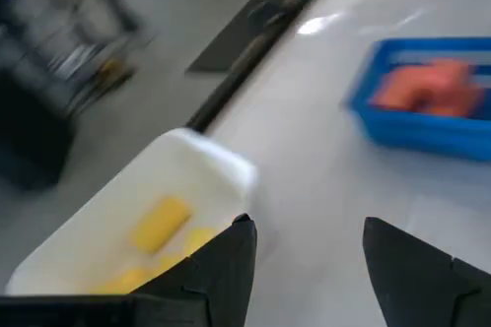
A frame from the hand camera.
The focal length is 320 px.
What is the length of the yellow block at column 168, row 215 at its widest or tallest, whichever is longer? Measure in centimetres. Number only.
6.2
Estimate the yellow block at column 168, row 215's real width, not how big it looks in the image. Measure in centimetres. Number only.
3.3
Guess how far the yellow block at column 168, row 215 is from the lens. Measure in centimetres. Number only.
33.0
